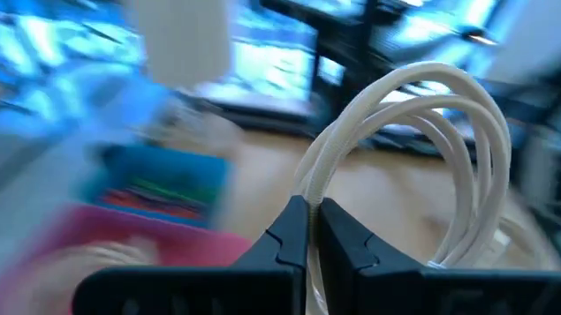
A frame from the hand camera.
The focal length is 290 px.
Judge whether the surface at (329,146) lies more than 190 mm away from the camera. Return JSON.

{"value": false}

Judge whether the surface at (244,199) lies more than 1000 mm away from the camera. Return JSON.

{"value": false}

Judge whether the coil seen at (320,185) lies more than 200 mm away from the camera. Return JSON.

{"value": false}

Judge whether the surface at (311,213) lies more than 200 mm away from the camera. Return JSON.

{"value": false}

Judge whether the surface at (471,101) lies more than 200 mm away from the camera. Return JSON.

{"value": false}

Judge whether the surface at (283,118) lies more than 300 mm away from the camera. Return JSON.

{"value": true}

